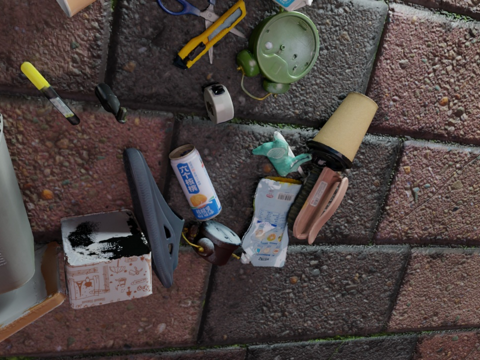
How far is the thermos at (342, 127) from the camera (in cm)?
86.4
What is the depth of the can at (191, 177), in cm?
82.2
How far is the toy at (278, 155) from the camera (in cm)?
86.5
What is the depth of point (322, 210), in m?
0.845
